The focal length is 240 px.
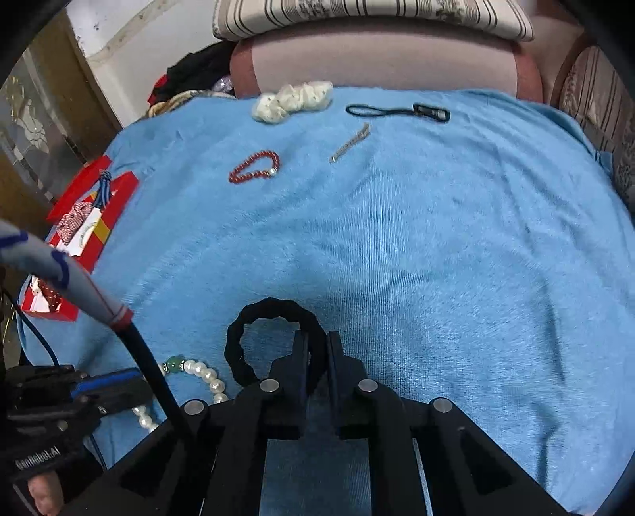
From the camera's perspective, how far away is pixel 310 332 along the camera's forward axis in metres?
0.121

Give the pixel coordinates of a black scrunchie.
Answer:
[246,349]

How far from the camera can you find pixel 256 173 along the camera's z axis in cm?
24.8

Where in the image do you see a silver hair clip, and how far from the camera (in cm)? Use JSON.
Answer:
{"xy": [351, 142], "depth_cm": 24.9}

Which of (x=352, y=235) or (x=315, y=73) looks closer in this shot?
(x=352, y=235)

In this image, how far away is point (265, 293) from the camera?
165mm

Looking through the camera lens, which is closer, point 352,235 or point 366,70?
point 352,235

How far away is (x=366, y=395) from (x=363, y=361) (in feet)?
0.185

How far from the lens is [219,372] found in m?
0.140

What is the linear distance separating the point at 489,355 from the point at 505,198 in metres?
0.151

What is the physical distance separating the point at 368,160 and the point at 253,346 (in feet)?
0.663

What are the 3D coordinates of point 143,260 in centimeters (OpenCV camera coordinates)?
(-18.1, -1.5, 21.4)

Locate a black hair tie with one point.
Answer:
(397, 112)

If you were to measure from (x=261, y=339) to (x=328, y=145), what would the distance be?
0.221m

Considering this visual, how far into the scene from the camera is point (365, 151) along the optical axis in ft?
0.773

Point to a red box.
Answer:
(91, 222)

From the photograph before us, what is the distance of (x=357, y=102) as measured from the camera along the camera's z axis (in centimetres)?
32.0

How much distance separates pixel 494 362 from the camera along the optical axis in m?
0.108

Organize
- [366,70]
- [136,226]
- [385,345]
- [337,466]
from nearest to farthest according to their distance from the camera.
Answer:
[337,466] < [385,345] < [136,226] < [366,70]

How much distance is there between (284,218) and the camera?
0.201m

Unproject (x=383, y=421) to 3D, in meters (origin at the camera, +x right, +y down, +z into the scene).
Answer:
(0.021, 0.044, 0.061)

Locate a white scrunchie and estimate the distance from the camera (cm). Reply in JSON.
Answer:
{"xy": [293, 101], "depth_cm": 30.5}

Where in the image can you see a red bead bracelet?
[254,167]
